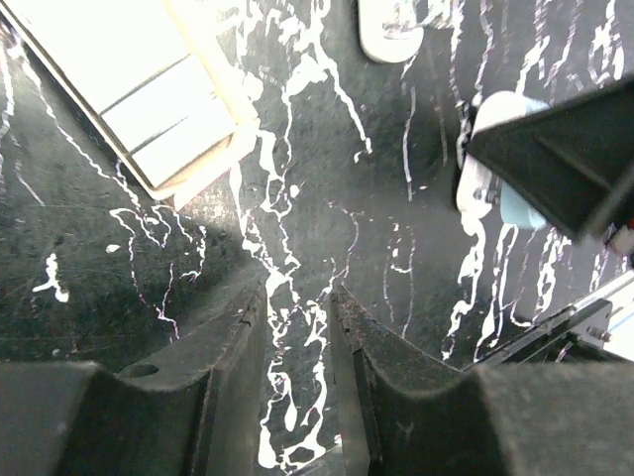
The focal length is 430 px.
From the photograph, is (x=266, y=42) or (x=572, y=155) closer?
(x=266, y=42)

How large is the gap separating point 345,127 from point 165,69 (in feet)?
0.26

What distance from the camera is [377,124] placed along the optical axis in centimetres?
19.4

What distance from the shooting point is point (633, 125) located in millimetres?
162

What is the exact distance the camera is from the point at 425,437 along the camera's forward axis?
0.04m

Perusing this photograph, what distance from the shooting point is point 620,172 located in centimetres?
16.5

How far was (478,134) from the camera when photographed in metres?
0.22

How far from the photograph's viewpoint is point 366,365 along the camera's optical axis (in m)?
0.08

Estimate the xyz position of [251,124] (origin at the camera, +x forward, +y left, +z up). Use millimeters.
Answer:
(155, 24, 41)

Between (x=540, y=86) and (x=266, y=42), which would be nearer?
(x=266, y=42)

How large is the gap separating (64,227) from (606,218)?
19.2cm

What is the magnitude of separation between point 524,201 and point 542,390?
195 mm

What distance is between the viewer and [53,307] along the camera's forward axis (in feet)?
0.43

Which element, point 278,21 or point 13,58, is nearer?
point 13,58

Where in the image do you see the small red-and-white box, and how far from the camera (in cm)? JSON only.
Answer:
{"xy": [139, 89], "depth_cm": 12.5}

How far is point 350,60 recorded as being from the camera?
0.18 m

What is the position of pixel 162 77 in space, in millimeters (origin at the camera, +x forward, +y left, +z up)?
(128, 47, 48)

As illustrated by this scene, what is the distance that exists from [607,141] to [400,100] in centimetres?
8.4
